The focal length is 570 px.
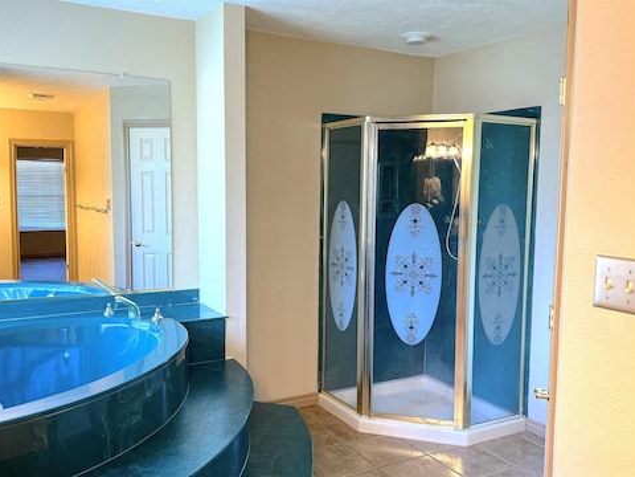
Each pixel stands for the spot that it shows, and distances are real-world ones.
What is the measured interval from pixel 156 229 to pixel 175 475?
1639mm

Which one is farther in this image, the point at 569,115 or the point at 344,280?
the point at 344,280

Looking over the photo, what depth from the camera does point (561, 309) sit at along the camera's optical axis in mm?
1370

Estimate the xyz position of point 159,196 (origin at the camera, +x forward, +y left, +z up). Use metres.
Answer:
(3.27, 0.92, 0.24)

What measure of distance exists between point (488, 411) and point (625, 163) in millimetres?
2549

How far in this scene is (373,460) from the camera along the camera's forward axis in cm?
302

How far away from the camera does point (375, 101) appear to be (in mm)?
3837

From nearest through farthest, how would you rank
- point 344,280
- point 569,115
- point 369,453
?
point 569,115 → point 369,453 → point 344,280

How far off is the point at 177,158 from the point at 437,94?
75.7 inches

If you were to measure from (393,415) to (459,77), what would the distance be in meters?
2.25

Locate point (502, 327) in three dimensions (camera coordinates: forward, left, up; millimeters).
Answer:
(3477, -1132, -548)

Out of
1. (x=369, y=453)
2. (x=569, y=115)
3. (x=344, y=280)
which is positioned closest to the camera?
(x=569, y=115)

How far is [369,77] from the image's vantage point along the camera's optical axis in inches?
150

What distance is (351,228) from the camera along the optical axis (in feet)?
11.9

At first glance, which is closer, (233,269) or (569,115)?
(569,115)

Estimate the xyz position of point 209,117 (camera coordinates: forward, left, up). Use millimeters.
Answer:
(3109, 594, 667)

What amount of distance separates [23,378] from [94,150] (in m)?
1.27

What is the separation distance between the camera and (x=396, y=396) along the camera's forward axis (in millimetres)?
3742

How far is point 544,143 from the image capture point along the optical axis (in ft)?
10.7

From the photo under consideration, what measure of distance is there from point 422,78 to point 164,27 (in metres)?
1.83

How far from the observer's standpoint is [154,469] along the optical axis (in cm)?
202

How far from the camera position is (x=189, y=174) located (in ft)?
10.8

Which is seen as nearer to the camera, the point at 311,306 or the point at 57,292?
the point at 57,292
